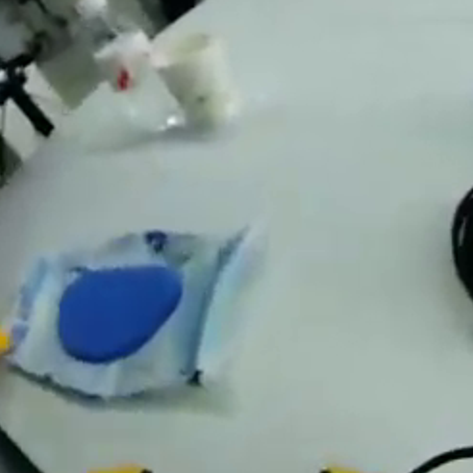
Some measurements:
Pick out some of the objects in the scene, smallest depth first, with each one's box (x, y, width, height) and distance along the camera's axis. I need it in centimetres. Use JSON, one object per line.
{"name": "blue wet wipes pack", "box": [8, 229, 250, 169], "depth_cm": 25.8}
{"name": "paper cup", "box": [156, 33, 80, 94], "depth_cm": 32.8}

